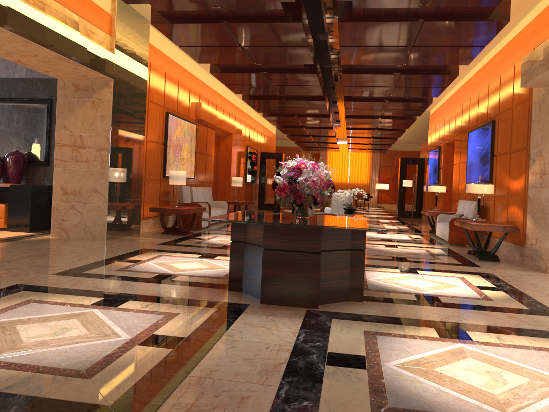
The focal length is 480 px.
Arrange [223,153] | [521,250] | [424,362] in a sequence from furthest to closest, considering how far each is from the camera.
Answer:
[223,153], [521,250], [424,362]

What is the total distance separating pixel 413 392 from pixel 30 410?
1877 mm

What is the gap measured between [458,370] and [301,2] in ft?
16.8

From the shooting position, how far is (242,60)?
27.9 feet

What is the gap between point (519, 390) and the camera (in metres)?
2.62

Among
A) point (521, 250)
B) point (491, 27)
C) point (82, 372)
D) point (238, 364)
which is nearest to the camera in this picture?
point (82, 372)

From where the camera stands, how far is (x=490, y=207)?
9534mm

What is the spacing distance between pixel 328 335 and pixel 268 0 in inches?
159

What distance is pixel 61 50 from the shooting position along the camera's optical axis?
6.61 metres

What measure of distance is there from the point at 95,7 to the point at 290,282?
19.1 feet

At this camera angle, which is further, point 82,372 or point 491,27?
point 491,27

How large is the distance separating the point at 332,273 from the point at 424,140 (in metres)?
25.4

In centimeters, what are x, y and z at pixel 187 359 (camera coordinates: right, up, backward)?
(-52, -103, -284)

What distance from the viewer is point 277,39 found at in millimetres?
7228

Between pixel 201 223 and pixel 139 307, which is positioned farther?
pixel 201 223

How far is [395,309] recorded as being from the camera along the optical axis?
4.30 m

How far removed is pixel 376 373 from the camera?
277 cm

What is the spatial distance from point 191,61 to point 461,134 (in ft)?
23.9

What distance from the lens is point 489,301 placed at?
15.8 feet

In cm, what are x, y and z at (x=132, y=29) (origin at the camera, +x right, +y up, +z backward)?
(-259, 286, -865)

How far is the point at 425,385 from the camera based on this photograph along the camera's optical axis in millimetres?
2627

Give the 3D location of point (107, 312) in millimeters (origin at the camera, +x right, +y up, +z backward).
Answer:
(-1321, -992, -3758)

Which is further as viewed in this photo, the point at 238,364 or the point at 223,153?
the point at 223,153
